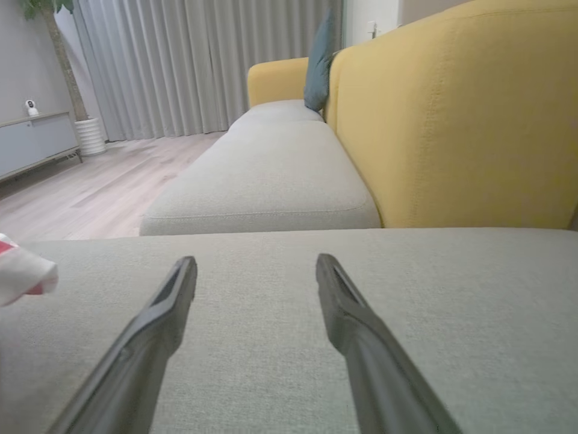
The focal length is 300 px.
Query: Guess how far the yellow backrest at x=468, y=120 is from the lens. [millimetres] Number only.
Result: 502
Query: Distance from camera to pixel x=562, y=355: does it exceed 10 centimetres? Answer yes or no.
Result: Yes
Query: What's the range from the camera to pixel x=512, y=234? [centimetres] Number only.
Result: 45.2
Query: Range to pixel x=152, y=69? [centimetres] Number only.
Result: 347.5
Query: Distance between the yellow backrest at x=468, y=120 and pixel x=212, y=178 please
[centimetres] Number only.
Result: 55.3
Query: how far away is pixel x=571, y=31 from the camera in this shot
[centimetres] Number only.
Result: 45.5
